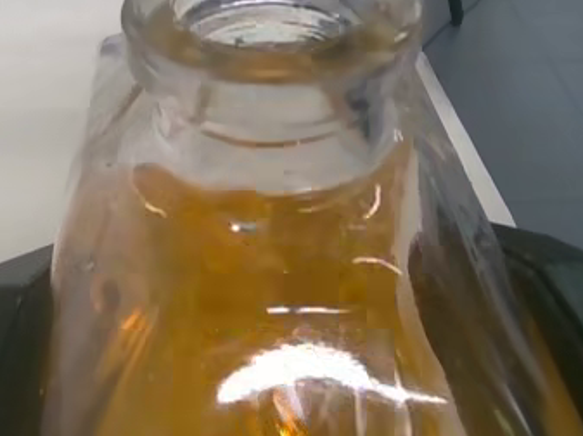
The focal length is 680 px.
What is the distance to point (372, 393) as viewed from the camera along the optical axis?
0.229ft

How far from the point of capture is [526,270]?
3.12 inches

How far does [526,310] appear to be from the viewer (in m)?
0.078

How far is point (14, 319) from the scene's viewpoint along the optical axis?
0.220 feet

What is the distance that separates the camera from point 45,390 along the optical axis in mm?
66
